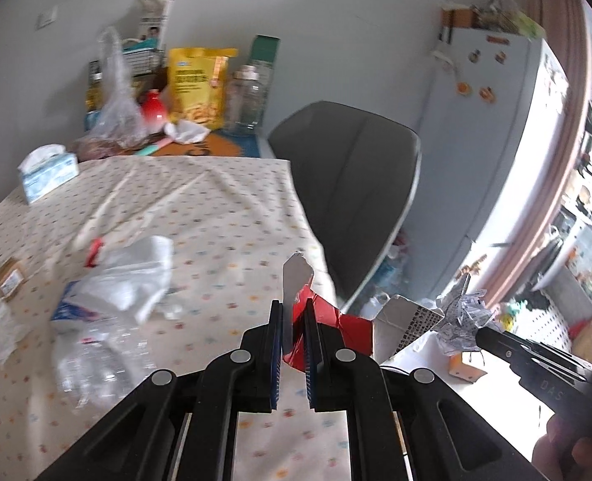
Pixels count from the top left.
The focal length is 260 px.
Q: Estimate how far from the lens point (457, 326) is. Use cm.
A: Approx. 17.1 centimeters
Q: Estimate how far from the lens point (210, 239) is. Use cm.
A: Approx. 32.0 centimeters
Q: Estimate how far from the lens point (273, 179) is. Use cm.
A: Approx. 50.4 centimeters
Q: Estimate how far from the lens point (461, 237) is. Use cm.
A: Approx. 86.0 centimeters
